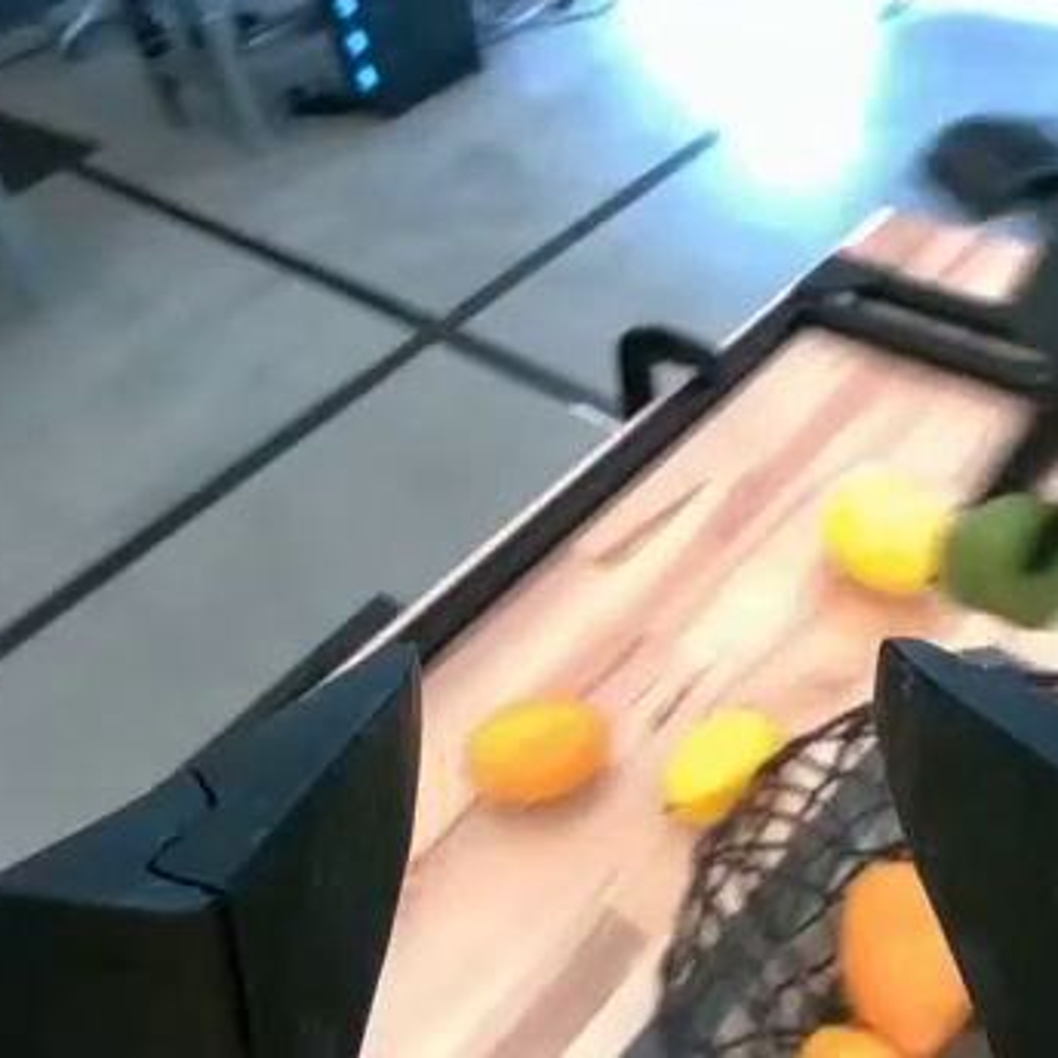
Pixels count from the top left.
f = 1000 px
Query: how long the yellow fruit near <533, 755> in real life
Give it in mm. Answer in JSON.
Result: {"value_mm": 75}
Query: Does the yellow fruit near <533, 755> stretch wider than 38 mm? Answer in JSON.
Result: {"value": true}
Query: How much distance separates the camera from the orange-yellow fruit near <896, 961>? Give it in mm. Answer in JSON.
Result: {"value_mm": 413}
